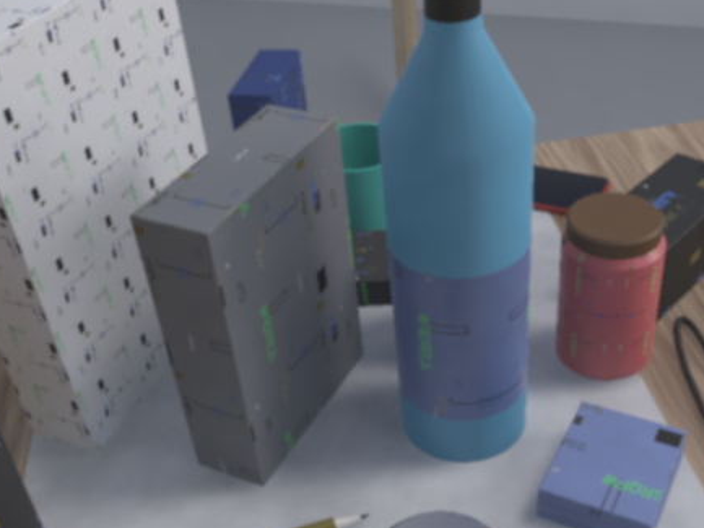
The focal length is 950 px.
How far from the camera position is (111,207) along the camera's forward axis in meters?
0.641

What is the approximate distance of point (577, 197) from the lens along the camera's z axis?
2.865 feet

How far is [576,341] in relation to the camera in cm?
66.7

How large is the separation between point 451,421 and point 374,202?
0.273 metres

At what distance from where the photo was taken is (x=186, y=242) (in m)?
0.525

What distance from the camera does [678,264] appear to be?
71.6cm

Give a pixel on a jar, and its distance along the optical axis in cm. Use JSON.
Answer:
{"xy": [608, 285], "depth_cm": 62.5}

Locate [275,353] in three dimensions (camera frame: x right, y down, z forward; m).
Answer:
(-0.049, 0.057, 0.606)

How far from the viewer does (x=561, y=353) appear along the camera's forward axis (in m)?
0.689

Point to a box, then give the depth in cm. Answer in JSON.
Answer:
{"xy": [256, 288], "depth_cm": 56.8}

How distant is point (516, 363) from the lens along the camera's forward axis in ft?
1.958

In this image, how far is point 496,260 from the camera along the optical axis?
0.538m

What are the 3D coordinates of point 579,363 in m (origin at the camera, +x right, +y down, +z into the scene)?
(0.165, 0.072, 0.675)
